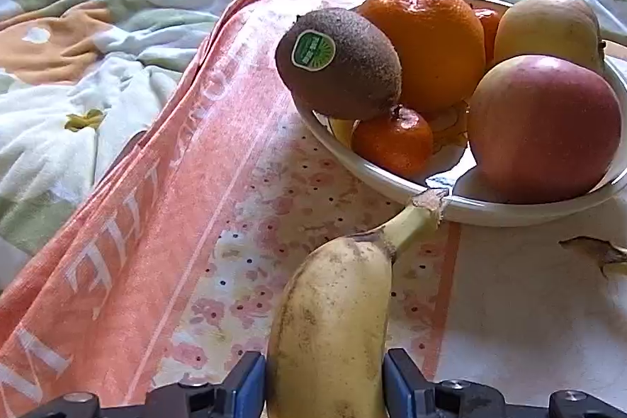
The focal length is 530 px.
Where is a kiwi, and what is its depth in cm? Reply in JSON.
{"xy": [341, 65], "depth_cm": 22.1}
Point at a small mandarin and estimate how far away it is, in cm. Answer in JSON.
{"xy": [394, 139], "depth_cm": 23.9}
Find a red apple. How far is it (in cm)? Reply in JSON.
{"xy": [543, 125], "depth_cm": 20.3}
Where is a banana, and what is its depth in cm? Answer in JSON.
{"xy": [334, 356], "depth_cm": 13.3}
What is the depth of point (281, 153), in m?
0.281
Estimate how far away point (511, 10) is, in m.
0.262
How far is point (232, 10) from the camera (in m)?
0.349
